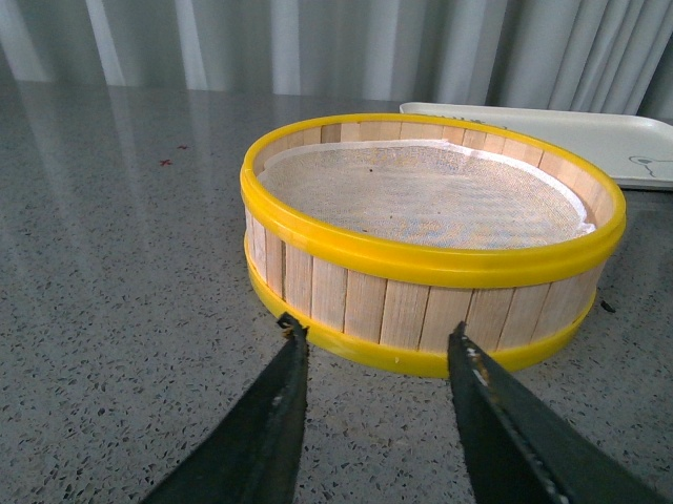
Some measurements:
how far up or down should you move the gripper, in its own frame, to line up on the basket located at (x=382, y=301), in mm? down 37 millimetres
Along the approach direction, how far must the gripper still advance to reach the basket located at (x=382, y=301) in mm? 69 millimetres
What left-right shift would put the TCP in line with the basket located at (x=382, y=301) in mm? right 11 millimetres
